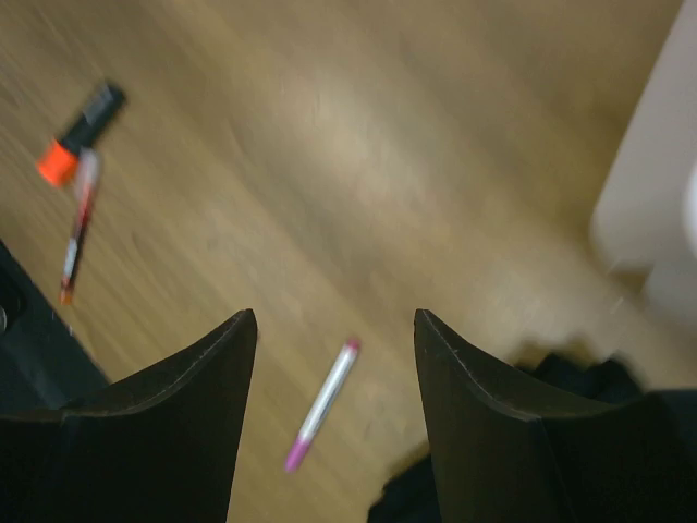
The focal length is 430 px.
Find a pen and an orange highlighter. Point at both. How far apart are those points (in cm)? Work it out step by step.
Pen: at (350, 351), depth ~ 35.1 cm
Orange highlighter: at (57, 166), depth ~ 38.4 cm
Gap in the image plane ~ 31.1 cm
Depth gap = 38.4 - 35.1 = 3.3 cm
Straight-line distance = sqrt(gap in the image plane**2 + depth gap**2) = sqrt(31.1**2 + 3.3**2) = 31.3 cm
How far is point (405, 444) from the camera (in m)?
0.350
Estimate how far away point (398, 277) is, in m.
0.349
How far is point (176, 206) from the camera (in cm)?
38.1
